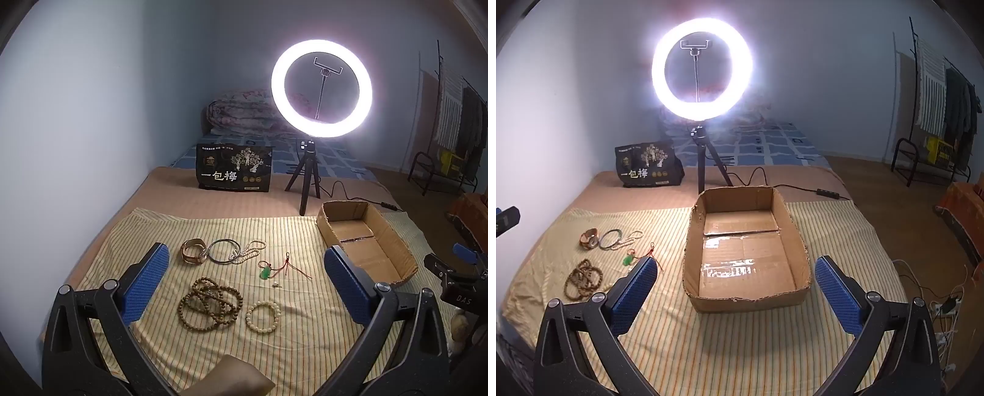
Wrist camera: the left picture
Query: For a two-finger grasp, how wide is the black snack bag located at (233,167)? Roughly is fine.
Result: about 6 inches
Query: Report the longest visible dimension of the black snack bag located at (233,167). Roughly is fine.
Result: about 9 inches
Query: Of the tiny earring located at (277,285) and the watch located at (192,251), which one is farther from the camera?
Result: the watch
